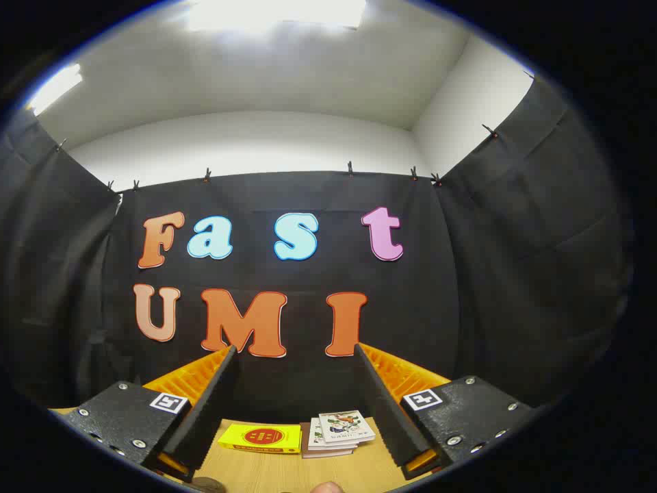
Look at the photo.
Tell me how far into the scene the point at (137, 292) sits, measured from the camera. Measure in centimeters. 79.7 cm
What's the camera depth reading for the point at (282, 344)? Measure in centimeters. 78.3 cm
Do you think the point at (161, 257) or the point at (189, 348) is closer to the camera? the point at (189, 348)
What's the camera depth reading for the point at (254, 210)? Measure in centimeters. 99.1 cm
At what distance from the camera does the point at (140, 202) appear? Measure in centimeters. 97.5 cm
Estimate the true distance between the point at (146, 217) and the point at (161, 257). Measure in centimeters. 32.9 cm
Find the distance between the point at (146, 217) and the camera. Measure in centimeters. 94.2 cm
